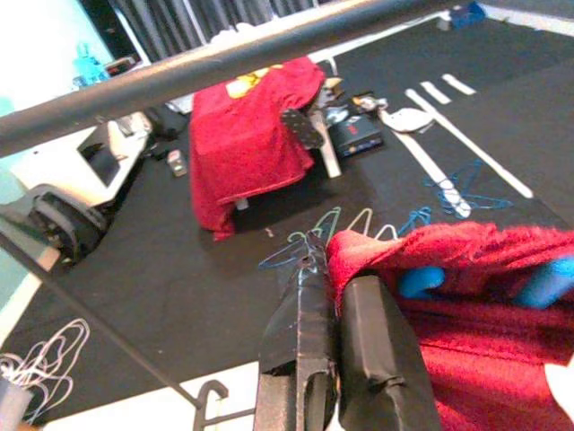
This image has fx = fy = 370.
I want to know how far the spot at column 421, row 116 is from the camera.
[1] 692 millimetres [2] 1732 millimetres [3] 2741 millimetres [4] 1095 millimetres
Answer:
2
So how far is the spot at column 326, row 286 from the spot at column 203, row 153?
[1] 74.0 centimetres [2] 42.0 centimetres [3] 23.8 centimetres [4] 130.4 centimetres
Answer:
4
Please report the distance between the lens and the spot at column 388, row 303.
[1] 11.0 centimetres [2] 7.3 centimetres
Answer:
2
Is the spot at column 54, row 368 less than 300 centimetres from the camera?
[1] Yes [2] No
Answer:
1
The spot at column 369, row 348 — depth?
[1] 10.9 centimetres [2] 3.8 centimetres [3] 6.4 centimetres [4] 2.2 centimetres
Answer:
3
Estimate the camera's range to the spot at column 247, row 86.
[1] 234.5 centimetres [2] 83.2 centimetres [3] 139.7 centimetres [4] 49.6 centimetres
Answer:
3
